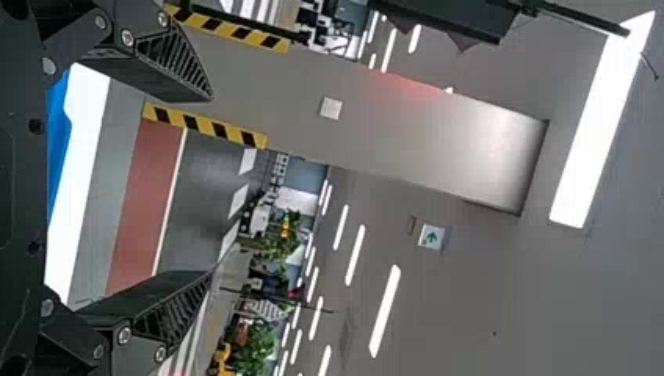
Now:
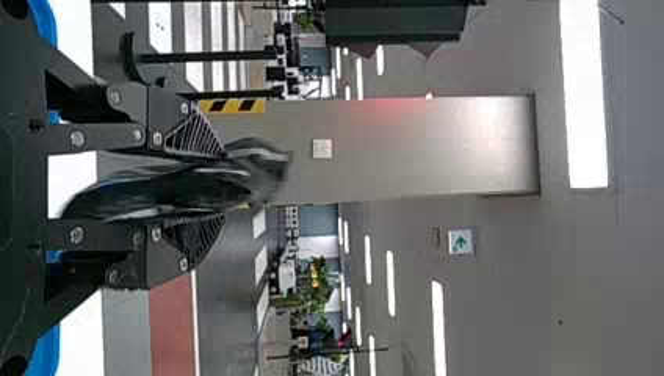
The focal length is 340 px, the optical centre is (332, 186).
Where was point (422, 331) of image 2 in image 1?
[369, 305]
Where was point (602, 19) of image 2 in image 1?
[640, 68]
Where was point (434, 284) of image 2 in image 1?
[394, 268]
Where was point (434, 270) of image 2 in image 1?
[399, 255]
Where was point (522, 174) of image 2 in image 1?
[510, 192]
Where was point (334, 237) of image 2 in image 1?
[315, 196]
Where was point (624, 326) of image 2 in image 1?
[546, 352]
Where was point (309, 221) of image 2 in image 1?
[296, 174]
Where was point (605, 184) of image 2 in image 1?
[580, 224]
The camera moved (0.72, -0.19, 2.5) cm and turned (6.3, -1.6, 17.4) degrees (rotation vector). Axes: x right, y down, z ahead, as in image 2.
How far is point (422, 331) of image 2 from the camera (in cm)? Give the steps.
Same point in image 1: (369, 305)
Lens distortion: small
Corrected for the turn = (369, 305) rotated by (-6.3, 1.6, -17.4) degrees = (422, 330)
Parallax in y = 330 - 331 = -1 px, too small to triangulate
Depth: about 497.1 cm
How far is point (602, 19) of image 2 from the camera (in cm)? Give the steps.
Same point in image 1: (640, 68)
Lens distortion: small
Corrected for the turn = (640, 68) rotated by (-6.3, 1.6, -17.4) degrees = (600, 21)
Parallax in x = 600 - 602 = -2 px, too small to triangulate
Depth: about 182.1 cm
